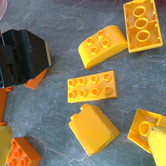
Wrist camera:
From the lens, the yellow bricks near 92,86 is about 16.7 cm away.
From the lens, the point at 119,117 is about 15.3 cm away.
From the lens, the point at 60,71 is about 20.9 cm away.
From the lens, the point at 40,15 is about 27.0 cm away.
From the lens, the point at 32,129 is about 20.5 cm away.
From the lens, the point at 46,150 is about 18.4 cm away.
